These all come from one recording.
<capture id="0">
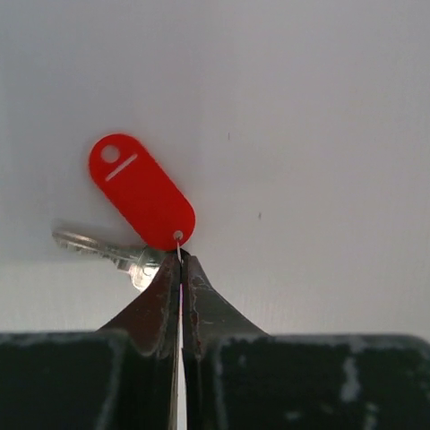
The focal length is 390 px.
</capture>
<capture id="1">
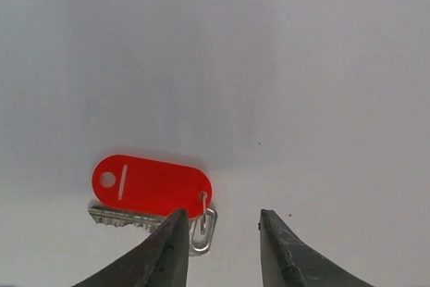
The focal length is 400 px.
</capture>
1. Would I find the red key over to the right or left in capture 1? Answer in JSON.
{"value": "left"}
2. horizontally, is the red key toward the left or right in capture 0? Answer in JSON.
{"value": "left"}
